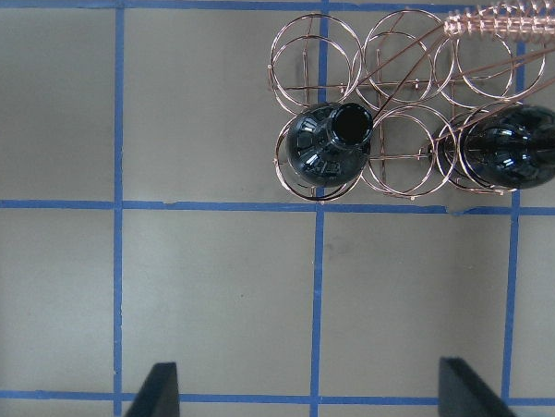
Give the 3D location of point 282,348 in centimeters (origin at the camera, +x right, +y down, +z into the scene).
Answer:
(0.6, 17.1, 52.2)

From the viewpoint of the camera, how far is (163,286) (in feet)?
1.699

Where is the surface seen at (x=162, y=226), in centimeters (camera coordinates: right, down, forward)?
(-13.8, 2.1, 51.4)

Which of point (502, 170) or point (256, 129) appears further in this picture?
point (256, 129)

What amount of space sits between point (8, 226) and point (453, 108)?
1.803 ft

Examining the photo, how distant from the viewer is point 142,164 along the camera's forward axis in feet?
1.672

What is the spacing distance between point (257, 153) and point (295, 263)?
14.0 centimetres

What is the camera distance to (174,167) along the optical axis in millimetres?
510

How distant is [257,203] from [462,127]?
238mm

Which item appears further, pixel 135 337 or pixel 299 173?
pixel 135 337

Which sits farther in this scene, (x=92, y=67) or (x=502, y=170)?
(x=92, y=67)

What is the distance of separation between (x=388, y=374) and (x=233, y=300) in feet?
0.692

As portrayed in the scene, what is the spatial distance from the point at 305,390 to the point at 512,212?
1.092ft

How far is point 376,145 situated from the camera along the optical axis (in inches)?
19.98

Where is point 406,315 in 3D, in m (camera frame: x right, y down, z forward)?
(0.158, 0.131, 0.520)

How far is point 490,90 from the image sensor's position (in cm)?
50.5

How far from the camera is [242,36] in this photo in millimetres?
502

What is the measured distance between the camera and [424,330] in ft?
1.710

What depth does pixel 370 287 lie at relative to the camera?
0.518 metres

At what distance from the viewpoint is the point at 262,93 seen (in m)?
0.505

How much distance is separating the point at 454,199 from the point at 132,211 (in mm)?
387
